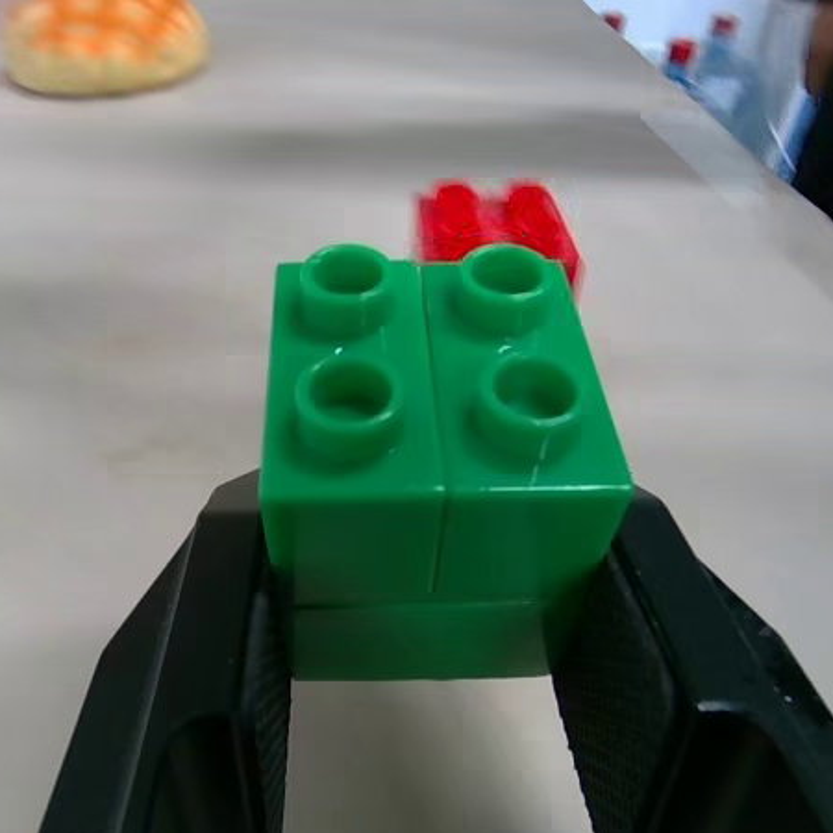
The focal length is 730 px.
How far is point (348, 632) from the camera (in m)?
0.077
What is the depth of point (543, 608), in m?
0.074
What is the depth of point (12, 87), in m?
0.304
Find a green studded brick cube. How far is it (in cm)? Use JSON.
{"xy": [350, 489], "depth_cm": 6.5}
